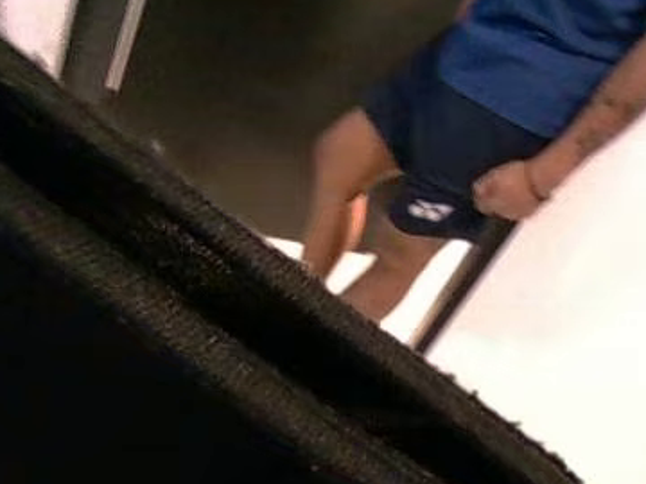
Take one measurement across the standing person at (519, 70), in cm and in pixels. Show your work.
Physical size: about 26.1 cm
Edge pixels: (459, 17), (604, 146)
Apparent size = sqrt((604 - 459)^2 + (146 - 17)^2) = 194 px
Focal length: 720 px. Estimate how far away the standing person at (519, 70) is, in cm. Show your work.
Distance = focal length * physical size / apparent size = 720 * 26.1 / 194 = 96.9 cm
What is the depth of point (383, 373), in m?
0.078
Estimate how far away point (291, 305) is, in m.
0.075
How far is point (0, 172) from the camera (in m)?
0.072
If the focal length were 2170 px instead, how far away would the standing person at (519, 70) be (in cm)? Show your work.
Distance = focal length * physical size / apparent size = 2170 * 26.1 / 194 = 291.9 cm
